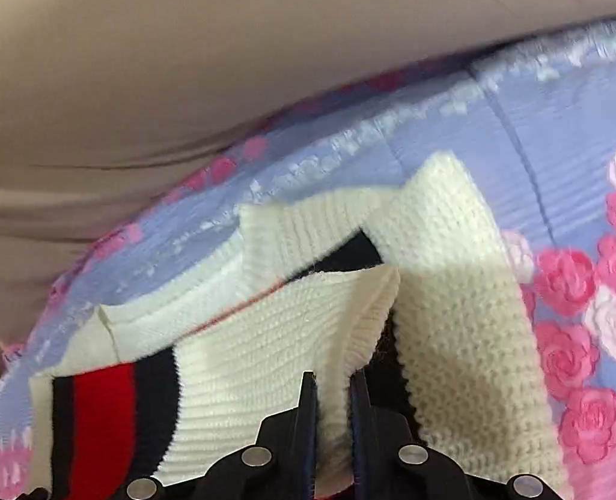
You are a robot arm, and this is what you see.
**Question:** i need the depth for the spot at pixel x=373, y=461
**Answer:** The distance from the camera to the spot at pixel x=373, y=461 is 71 millimeters.

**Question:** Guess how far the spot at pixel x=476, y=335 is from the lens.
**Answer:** In camera coordinates, the spot at pixel x=476, y=335 has a depth of 132 millimeters.

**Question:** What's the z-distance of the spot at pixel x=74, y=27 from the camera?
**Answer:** From the lens, the spot at pixel x=74, y=27 is about 160 millimeters away.

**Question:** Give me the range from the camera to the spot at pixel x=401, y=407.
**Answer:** The distance from the camera to the spot at pixel x=401, y=407 is 139 millimeters.

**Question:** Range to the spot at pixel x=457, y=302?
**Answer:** From the look of it, the spot at pixel x=457, y=302 is 144 millimeters from the camera.

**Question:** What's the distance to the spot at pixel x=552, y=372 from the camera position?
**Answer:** The spot at pixel x=552, y=372 appears at a camera distance of 133 millimeters.

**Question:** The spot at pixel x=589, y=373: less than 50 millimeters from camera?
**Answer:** nope

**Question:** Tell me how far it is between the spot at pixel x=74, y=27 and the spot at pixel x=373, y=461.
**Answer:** As the crow flies, the spot at pixel x=74, y=27 to the spot at pixel x=373, y=461 is 256 millimeters.

